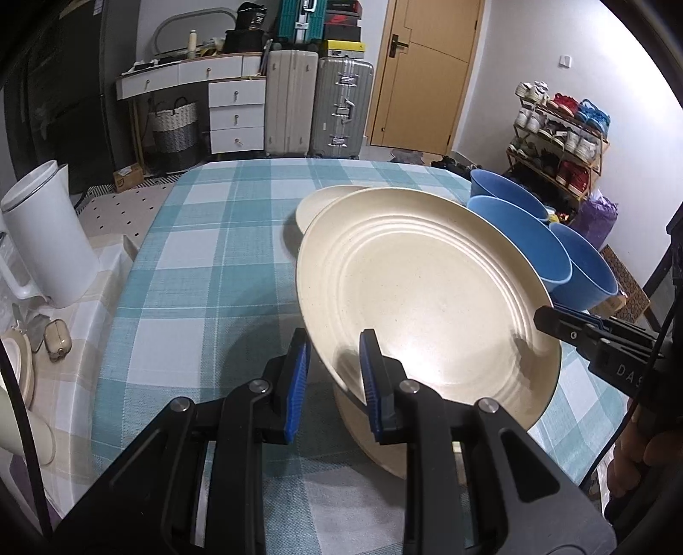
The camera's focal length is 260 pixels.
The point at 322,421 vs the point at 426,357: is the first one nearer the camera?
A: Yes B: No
B: No
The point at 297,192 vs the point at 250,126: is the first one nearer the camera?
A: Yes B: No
A: Yes
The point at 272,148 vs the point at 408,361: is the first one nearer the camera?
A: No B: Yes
A: No
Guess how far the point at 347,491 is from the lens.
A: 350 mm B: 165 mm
B: 165 mm
